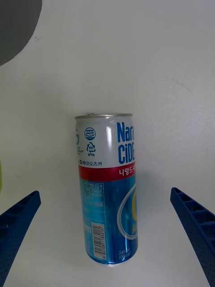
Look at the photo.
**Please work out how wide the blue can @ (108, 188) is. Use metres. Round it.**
0.05

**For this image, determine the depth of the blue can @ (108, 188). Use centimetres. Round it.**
14

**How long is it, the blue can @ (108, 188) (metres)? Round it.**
0.13

